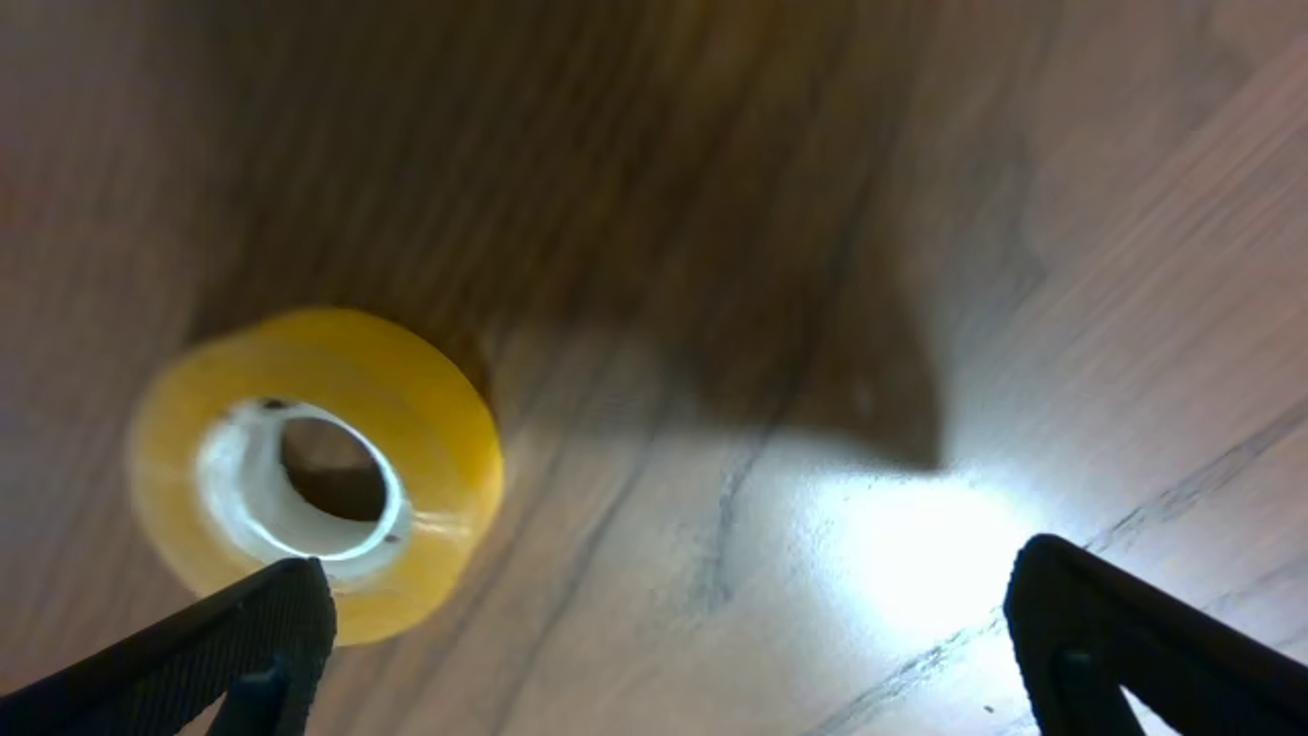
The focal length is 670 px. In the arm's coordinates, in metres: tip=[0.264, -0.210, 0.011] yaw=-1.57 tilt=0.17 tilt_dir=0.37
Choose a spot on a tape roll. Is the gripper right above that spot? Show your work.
Tape roll: pixel (330, 366)
Going straight down, the gripper lands at: (656, 523)
Gap right in the picture: about -0.048 m
Gap up in the picture: about 0.032 m
Picture right, in the arm's axes = (cos(yaw), sin(yaw)) = (cos(-1.57), sin(-1.57)) = (0.001, -1.000)
Picture up, in the arm's axes = (-sin(yaw), cos(yaw)) = (1.000, 0.001)
Move = gap right * picture right + gap up * picture up = -0.048 * (0.001, -1.000) + 0.032 * (1.000, 0.001) = (0.032, 0.048) m
Target = tip + move = (0.264, -0.210) + (0.032, 0.048) = (0.296, -0.162) m
Length of the move = sqrt(0.032^2 + 0.048^2) = 0.058 m
Lined up (within 0.02 m)? 0.058 >= 0.02, so no
